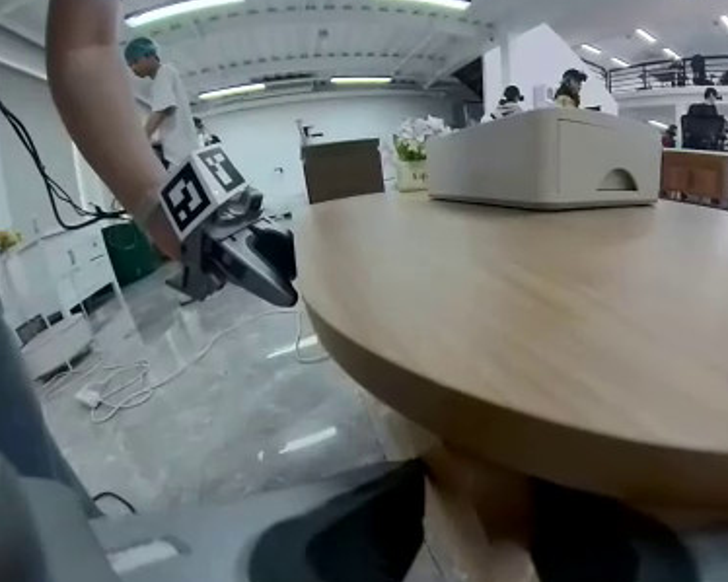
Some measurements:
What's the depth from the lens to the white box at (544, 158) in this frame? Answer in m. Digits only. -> 0.198
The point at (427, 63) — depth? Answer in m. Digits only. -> 4.852
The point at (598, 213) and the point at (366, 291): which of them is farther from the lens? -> point at (598, 213)
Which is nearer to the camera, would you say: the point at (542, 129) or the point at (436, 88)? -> point at (542, 129)
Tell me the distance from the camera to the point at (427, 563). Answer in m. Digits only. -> 0.336
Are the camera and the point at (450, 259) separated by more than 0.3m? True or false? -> false
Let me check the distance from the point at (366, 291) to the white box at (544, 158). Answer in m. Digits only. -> 0.200
